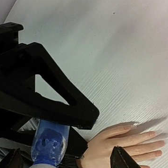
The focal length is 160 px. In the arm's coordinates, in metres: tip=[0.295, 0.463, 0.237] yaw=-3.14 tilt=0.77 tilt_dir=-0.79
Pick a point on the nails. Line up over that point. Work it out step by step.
Nails: pixel (129, 126)
Spot straight below the gripper: (65, 157)
Error right in the image ≈ -0.009 m, ignoring height (the point only appears right of the landing spot because of the viewpoint)
Error up in the image ≈ -0.037 m, ignoring height (the point only appears above the landing spot because of the viewpoint)
Image right, in the arm's axes = (cos(yaw), sin(yaw)) = (cos(-3.14), sin(-3.14)) = (-1.000, -0.002)
Image up, in the arm's axes = (-sin(yaw), cos(yaw)) = (0.002, -1.000)
Move = error right × image right + error up × image up = -0.009 × (-1.000, -0.002) + (-0.037) × (0.002, -1.000) = (0.009, 0.037) m
New position = tip + move = (0.295, 0.463) + (0.009, 0.037) = (0.304, 0.500) m
Length of the move = √(0.009² + 0.037²) = 0.038 m
Already lined up (within 0.02 m)? 0.038 ≥ 0.02, so no
